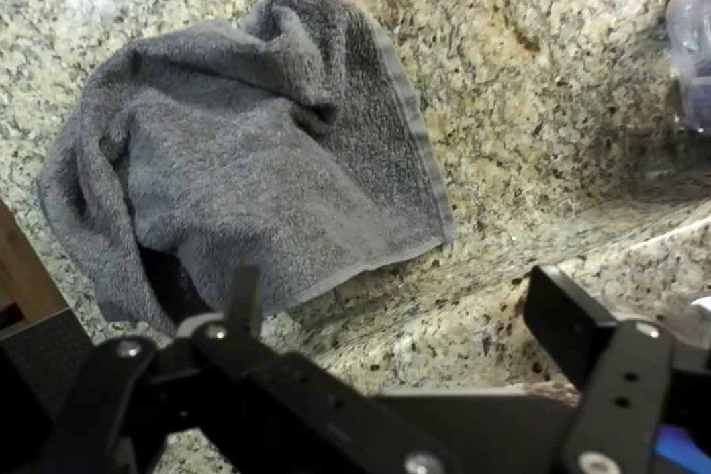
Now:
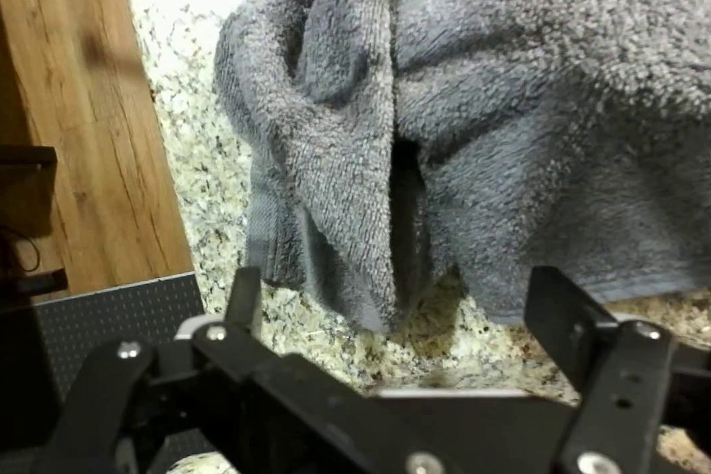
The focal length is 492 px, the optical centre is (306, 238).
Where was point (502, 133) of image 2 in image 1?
[185, 245]
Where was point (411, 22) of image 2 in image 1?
[132, 183]
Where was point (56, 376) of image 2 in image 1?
[37, 396]
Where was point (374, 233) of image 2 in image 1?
[146, 304]
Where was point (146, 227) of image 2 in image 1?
hidden
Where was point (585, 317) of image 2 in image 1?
on the gripper
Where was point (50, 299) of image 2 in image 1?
[11, 332]
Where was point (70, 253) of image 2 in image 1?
[16, 287]
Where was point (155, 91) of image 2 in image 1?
[13, 213]
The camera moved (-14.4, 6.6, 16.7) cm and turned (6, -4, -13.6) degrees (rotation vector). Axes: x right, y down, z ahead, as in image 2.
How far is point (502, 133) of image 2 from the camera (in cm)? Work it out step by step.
In image 1: (185, 245)
Lens distortion: small
Corrected for the turn = (185, 245) rotated by (-6, 4, 13.6) degrees = (216, 271)
Parallax in x = 216 - 502 = -286 px
Pixels from centre = 216 - 306 = -90 px
Depth = (focal length * move right - pixels from centre * move ahead) / parallax = (492 * (-14.4) - (-90) * 16.7) / (-286) = (-7084.8 - (-1503)) / (-286) = -5581.8 / (-286) = 19.5 cm
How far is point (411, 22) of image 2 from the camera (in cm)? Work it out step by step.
In image 1: (132, 183)
Lens distortion: small
Corrected for the turn = (132, 183) rotated by (-6, 4, 13.6) degrees = (182, 201)
Parallax in x = 182 - 411 = -229 px
Pixels from centre = 182 - 306 = -124 px
Depth = (focal length * move right - pixels from centre * move ahead) / parallax = (492 * (-14.4) - (-124) * 16.7) / (-229) = (-7084.8 - (-2070.8)) / (-229) = -5014 / (-229) = 21.9 cm
